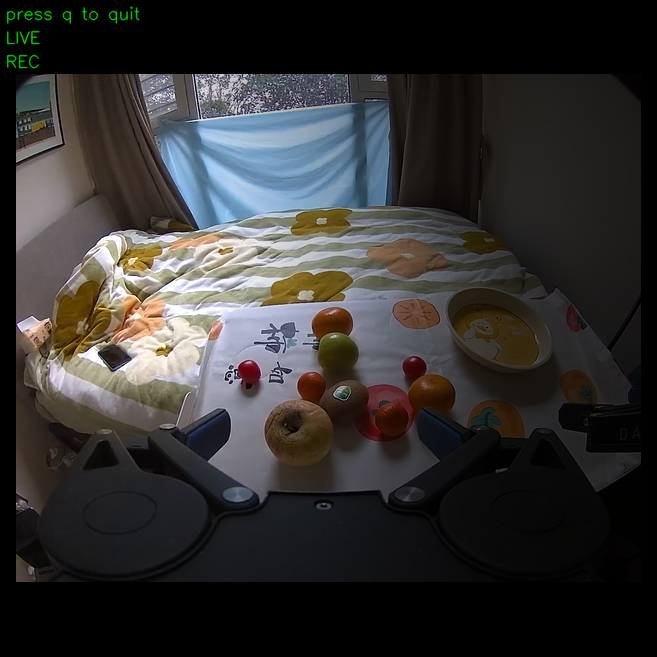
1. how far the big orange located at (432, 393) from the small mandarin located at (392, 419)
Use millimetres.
roughly 57 millimetres
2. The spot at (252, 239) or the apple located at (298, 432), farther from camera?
the spot at (252, 239)
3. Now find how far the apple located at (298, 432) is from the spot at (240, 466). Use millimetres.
roughly 97 millimetres
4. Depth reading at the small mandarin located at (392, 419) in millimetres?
roughly 319 millimetres
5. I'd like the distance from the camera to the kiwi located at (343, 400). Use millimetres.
roughly 334 millimetres
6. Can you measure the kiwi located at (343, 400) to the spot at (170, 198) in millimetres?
roughly 1696 millimetres
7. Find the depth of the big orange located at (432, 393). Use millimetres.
roughly 325 millimetres
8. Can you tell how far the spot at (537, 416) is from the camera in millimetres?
roughly 322 millimetres
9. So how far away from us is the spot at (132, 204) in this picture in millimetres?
roughly 1343 millimetres
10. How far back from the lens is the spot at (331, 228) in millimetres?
roughly 1210 millimetres
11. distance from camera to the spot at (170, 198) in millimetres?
roughly 1398 millimetres
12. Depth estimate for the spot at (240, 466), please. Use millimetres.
roughly 316 millimetres
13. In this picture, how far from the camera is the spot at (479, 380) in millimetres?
roughly 379 millimetres
